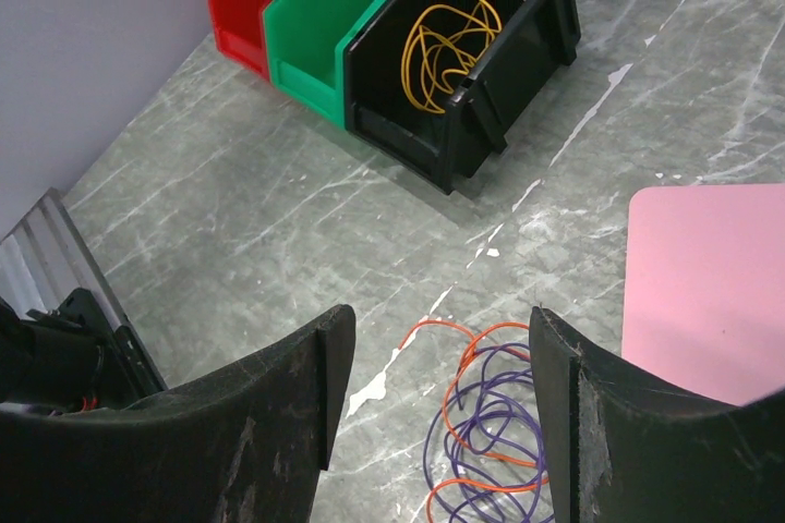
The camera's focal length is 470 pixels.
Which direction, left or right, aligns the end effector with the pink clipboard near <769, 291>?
right
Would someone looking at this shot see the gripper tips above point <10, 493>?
yes
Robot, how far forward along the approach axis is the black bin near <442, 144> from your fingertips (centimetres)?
~18.0 centimetres
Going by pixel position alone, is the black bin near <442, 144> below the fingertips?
no
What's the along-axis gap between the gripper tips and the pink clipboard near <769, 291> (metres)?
~0.073 metres
